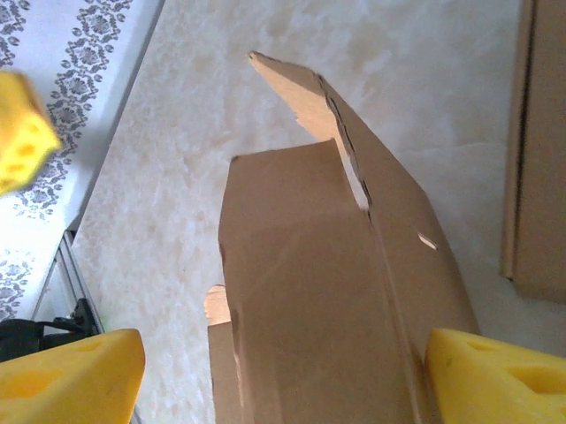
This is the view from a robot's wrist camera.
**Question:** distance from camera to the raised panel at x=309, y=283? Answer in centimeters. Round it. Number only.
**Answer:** 10

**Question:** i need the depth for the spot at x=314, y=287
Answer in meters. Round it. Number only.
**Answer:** 0.10

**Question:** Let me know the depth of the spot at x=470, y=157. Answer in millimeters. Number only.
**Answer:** 228

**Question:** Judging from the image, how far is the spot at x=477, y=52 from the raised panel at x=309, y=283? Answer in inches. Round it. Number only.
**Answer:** 9

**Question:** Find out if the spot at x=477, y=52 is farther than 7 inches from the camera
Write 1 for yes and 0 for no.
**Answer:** 1

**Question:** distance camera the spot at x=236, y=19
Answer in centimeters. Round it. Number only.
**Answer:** 45

